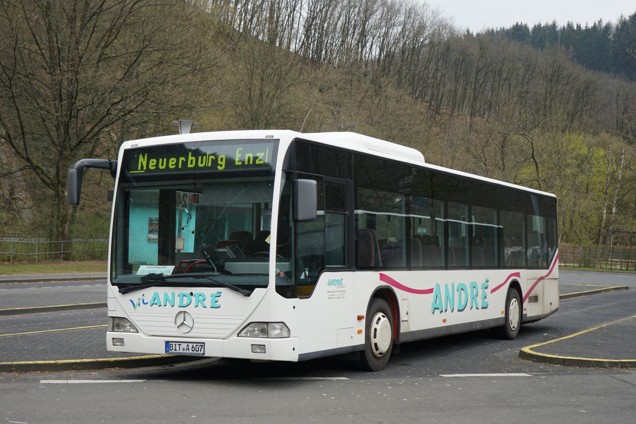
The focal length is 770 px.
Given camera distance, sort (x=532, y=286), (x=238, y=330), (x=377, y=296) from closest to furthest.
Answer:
1. (x=238, y=330)
2. (x=377, y=296)
3. (x=532, y=286)

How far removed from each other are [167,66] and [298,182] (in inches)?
1186

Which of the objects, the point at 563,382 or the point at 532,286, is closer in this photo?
the point at 563,382

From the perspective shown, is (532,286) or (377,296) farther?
(532,286)

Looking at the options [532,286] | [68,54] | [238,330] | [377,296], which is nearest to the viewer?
[238,330]

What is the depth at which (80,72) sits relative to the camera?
34.9m

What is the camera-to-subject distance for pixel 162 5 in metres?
37.1

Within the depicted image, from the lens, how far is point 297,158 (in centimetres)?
913

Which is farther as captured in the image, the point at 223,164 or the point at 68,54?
the point at 68,54

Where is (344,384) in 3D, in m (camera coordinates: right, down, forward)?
(0.32, 2.08, 9.34)

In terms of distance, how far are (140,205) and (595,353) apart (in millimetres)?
7581

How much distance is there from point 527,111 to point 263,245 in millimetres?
60380

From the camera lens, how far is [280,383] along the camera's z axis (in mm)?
9297

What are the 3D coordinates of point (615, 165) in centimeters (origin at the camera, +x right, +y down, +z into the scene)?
(2634, -411, 6831)

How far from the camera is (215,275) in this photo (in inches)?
349

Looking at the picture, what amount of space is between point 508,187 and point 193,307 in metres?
8.84

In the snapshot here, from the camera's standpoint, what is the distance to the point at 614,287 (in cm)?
3512

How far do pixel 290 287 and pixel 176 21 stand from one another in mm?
31867

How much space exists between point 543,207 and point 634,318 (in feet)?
15.9

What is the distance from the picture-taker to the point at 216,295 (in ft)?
28.9

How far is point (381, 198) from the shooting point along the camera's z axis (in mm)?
10875

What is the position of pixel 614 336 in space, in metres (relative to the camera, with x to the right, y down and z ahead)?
(5.81, 2.45, 15.15)

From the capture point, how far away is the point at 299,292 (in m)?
8.88
